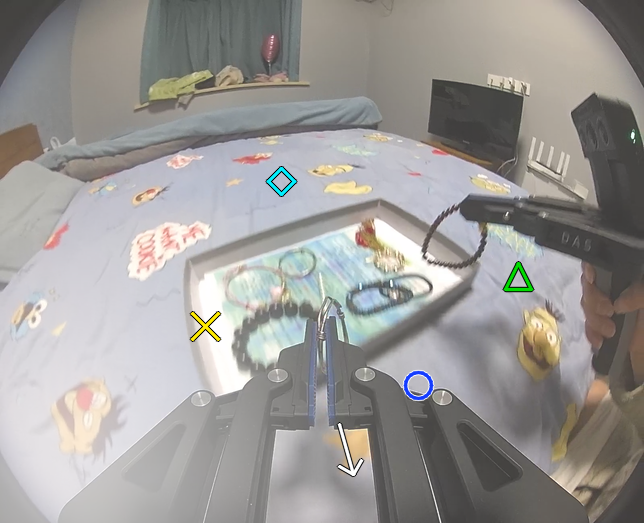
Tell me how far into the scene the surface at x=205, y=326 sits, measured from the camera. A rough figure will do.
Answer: 0.23 m.
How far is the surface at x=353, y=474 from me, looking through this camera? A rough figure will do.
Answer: 0.13 m.
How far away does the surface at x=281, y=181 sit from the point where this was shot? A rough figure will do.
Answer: 0.53 m.
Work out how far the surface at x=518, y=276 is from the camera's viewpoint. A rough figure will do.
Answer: 0.27 m.
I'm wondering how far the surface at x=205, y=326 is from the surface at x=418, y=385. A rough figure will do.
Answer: 0.21 m.
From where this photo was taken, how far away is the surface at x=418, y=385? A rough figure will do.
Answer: 0.18 m.
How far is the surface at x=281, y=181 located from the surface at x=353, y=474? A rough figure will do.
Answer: 0.54 m.
